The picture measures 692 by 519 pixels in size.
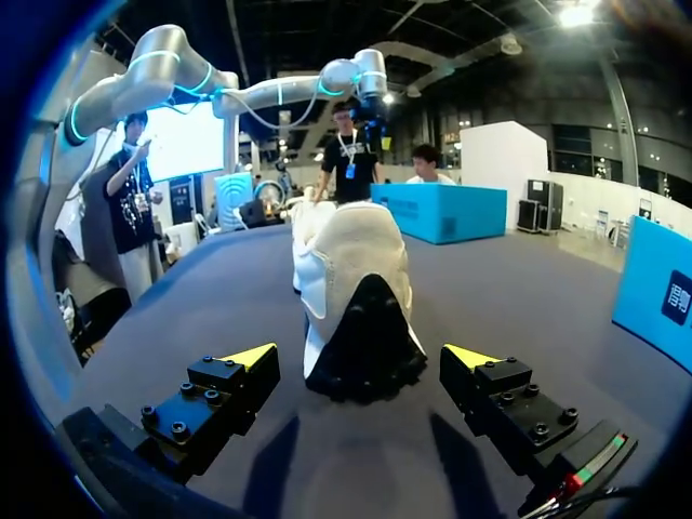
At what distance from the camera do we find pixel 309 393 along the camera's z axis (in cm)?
14.2

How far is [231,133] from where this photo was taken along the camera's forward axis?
3916 millimetres

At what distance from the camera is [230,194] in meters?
2.716

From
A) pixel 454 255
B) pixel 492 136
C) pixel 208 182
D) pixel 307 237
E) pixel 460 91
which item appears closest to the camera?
pixel 307 237

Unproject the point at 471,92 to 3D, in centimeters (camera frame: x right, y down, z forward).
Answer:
(311.2, -486.2, 441.7)

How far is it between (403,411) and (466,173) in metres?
6.470

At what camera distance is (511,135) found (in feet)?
12.866

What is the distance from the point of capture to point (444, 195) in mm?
471

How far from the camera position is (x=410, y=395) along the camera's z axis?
0.138 meters

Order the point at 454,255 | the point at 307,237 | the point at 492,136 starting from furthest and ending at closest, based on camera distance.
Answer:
the point at 492,136 > the point at 454,255 > the point at 307,237

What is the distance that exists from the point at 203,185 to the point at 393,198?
495.8 cm

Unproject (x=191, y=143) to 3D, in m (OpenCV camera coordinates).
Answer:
(-1.374, -0.997, 1.264)

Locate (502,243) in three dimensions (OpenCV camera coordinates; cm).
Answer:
(36.5, -5.7, 50.5)

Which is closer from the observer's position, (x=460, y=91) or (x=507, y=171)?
(x=507, y=171)

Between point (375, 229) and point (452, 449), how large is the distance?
137 millimetres

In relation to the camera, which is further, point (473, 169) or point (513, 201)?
point (473, 169)

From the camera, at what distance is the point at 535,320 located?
0.197 meters

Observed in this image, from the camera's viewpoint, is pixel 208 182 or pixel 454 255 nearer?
pixel 454 255

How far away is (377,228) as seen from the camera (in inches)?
4.88

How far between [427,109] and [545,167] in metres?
3.938

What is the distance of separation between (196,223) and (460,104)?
7.347m

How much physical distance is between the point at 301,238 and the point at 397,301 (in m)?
0.096

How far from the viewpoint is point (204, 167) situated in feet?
4.592
